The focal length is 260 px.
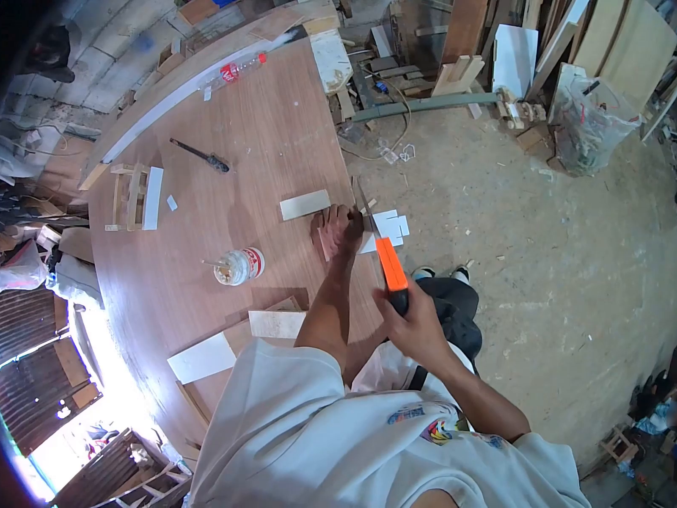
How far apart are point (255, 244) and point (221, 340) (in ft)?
0.957

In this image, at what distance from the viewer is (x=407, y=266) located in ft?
4.420

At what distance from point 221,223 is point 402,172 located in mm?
968

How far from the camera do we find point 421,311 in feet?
0.957

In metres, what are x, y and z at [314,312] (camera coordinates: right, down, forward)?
(-0.037, 0.088, 0.386)

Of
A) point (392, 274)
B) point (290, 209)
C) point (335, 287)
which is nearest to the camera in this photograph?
point (392, 274)

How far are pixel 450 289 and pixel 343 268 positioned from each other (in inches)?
18.36

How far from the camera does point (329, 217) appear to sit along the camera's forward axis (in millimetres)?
566

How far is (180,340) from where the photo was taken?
74.6 centimetres

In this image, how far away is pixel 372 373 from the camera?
0.466m

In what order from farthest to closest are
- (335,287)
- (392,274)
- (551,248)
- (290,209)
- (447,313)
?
(551,248) > (290,209) > (447,313) > (335,287) > (392,274)

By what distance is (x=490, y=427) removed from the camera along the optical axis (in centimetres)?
27.0

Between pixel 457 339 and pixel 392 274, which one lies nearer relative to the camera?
pixel 392 274

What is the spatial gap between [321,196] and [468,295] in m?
0.557

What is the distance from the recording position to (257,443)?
143mm

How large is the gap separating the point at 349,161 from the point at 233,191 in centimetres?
81.5

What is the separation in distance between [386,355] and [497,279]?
3.672ft

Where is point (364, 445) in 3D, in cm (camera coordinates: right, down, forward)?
(1.9, 17.2, 18.8)

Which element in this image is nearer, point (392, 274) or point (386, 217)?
point (392, 274)

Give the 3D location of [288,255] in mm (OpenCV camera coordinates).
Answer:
(-126, 5, 644)

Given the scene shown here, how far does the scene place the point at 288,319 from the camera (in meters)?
0.594

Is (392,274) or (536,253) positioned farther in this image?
(536,253)

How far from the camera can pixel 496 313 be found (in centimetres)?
127.6
